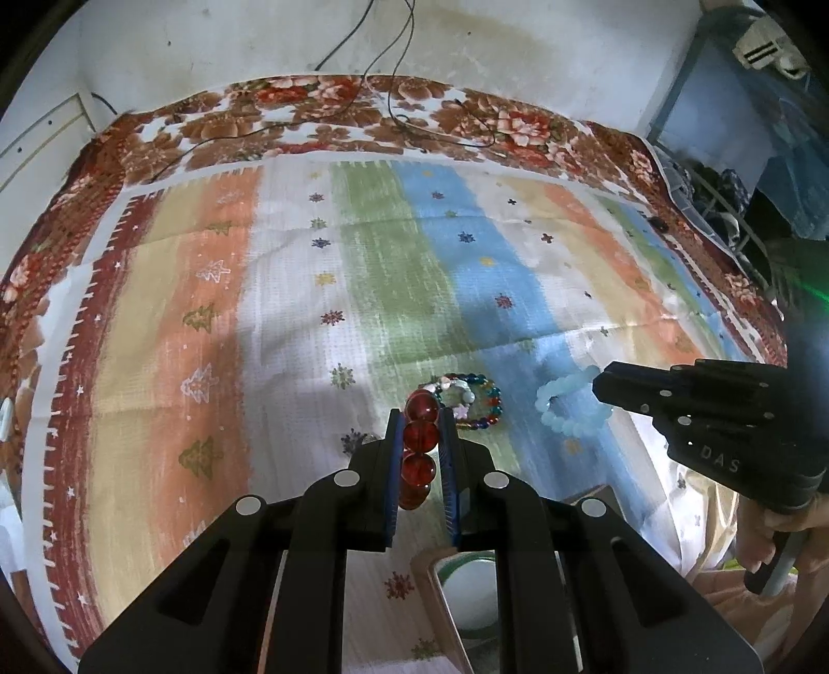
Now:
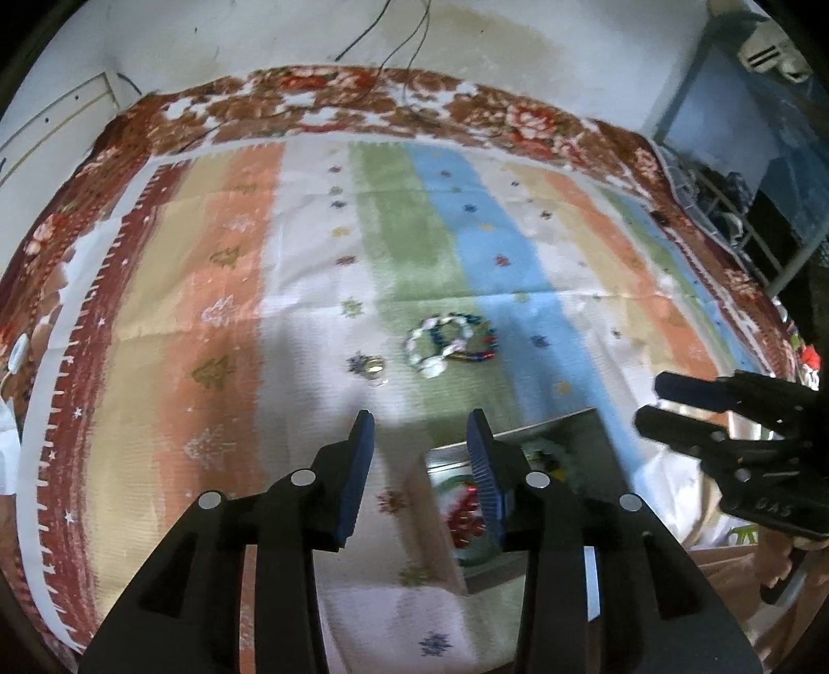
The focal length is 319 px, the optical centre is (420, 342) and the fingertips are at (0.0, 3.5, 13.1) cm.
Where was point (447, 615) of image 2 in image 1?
out of view
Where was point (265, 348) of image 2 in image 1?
[251, 430]
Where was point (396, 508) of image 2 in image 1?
[403, 592]
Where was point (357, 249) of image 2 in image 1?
[344, 300]
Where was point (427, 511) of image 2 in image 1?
[432, 591]
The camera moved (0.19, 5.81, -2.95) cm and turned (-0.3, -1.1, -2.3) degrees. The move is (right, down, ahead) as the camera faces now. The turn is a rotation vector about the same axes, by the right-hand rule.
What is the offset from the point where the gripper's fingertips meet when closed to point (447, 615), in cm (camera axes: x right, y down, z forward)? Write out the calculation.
Same point in image 1: out of view, so can't triangulate
Depth by eye ≈ 16.4 cm
Right of the camera ≈ 1.9 cm
Down from the camera ≈ 19.4 cm
From the fingertips = (right, down, depth) - fingertips = (1.9, 19.4, 16.4) - (0.0, 3.5, 13.1) = (1.9, 15.9, 3.3) cm
Between the fingers? no
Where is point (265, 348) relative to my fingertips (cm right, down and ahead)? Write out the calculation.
Same point in image 1: (251, 430)
Lens distortion: too large to triangulate
Depth by eye ≈ 25.4 cm
Right of the camera ≈ -13.5 cm
Down from the camera ≈ 0.5 cm
From the fingertips = (right, down, depth) - fingertips = (-13.5, 0.5, 25.4) - (0.0, 3.5, 13.1) = (-13.5, -3.0, 12.3) cm
Between the fingers? no
